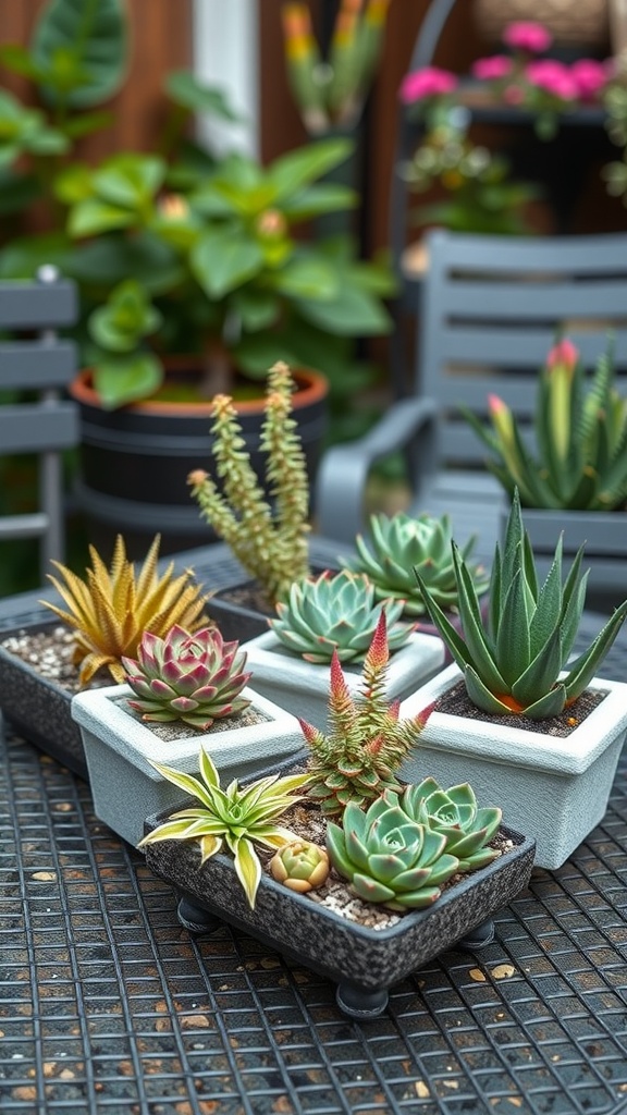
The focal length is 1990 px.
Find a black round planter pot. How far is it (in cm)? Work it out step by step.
Position in the image: (164, 463)
Edges: (77, 497), (324, 403)
Size in the image = sqrt((324 - 77)^2 + (497 - 403)^2) = 264 px
Real size: about 35.7 cm
Depth = focal length * real size / size in the image = 1990 * 35.7 / 264 = 269.1 cm
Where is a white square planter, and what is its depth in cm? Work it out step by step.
Position in the image: (140, 745)
Edges: (87, 764), (302, 736)
Size in the image = sqrt((302 - 87)^2 + (764 - 736)^2) = 217 px
Real size: about 14.4 cm
Depth = focal length * real size / size in the image = 1990 * 14.4 / 217 = 132.1 cm
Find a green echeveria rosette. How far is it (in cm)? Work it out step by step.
Position in the image: (409, 556)
Edges: (355, 541), (487, 586)
Size in the image = sqrt((487 - 355)^2 + (586 - 541)^2) = 139 px
Real size: about 10.6 cm
Depth = focal length * real size / size in the image = 1990 * 10.6 / 139 = 151.8 cm
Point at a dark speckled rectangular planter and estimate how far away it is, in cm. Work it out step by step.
Position in the image: (329, 929)
Edges: (179, 906), (490, 932)
Size in the image = sqrt((490 - 179)^2 + (932 - 906)^2) = 312 px
Real size: about 18.7 cm
Depth = focal length * real size / size in the image = 1990 * 18.7 / 312 = 119.3 cm
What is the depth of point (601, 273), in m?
2.77
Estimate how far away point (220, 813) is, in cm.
124.8
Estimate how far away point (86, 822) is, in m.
1.40
